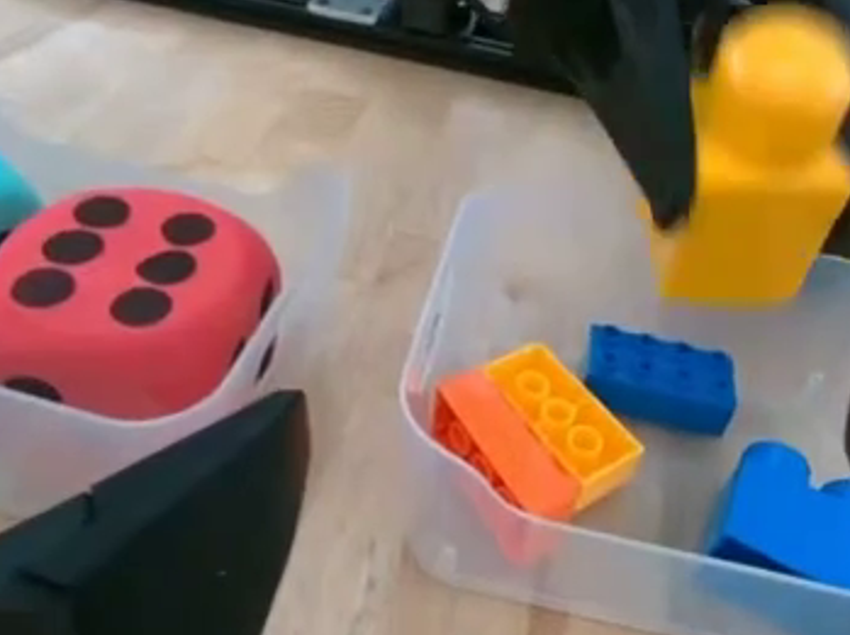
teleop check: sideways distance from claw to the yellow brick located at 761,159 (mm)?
39 right
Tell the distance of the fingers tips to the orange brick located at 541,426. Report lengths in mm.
184
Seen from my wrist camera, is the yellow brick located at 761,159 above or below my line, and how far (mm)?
25 up
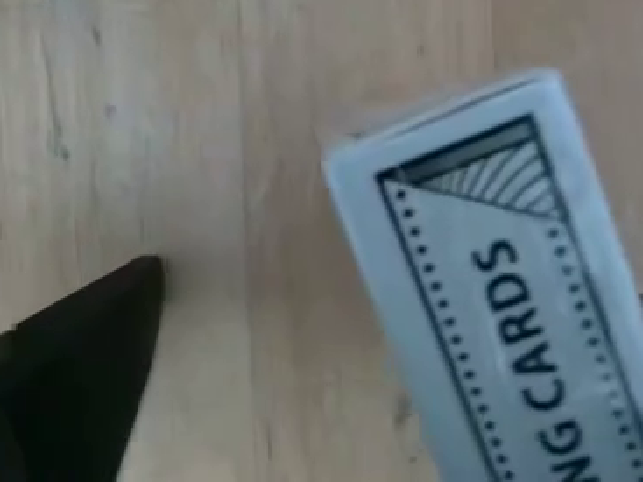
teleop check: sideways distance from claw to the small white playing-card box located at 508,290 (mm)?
12 right
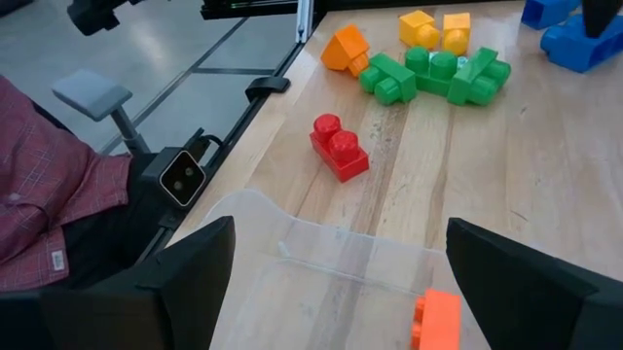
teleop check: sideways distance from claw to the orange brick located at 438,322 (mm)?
56 right
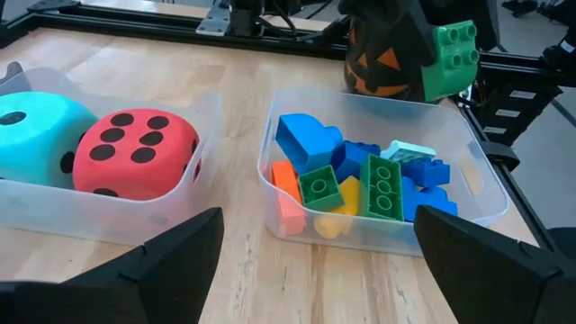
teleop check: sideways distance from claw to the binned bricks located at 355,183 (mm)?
51 right
